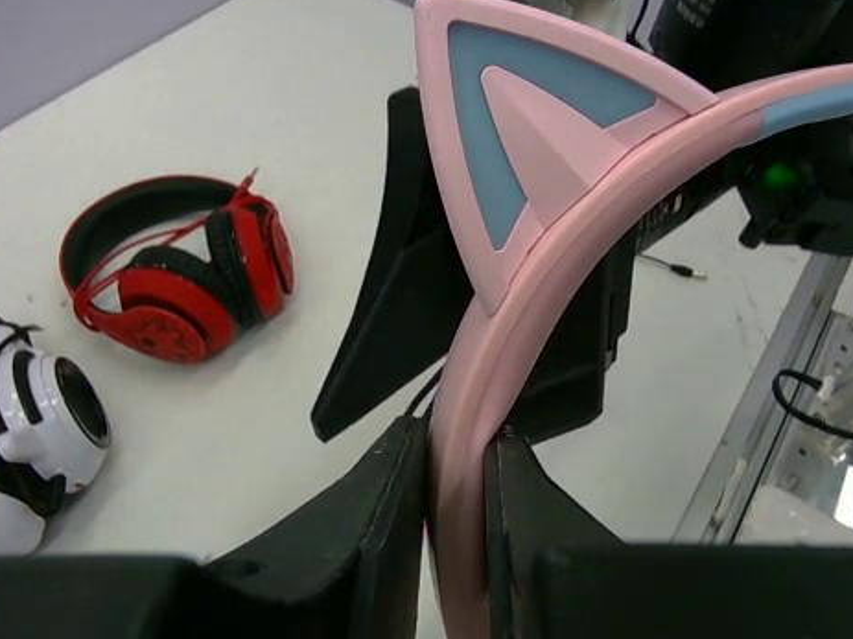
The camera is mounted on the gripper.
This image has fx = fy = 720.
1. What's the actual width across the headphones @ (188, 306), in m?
0.155 m, roughly.
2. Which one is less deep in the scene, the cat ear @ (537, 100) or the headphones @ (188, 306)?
I'd say the cat ear.
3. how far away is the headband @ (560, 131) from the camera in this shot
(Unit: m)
Depth: 0.118 m.
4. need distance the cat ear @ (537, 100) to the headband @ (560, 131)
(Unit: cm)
Straight line: 0.6 cm.
